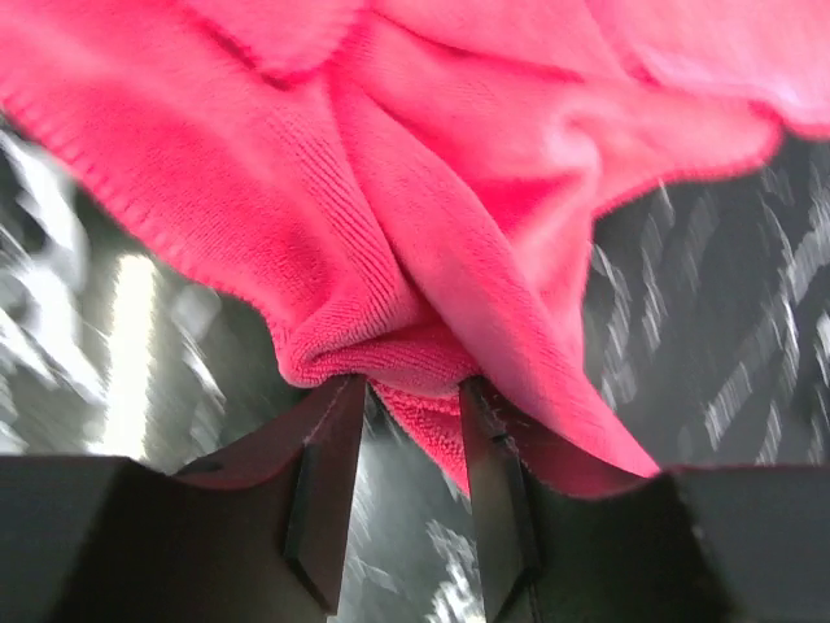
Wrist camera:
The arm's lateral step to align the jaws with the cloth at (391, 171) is 0.5 cm to the left.
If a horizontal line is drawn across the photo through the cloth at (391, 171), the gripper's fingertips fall below it.
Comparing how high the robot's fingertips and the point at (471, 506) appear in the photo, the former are higher.
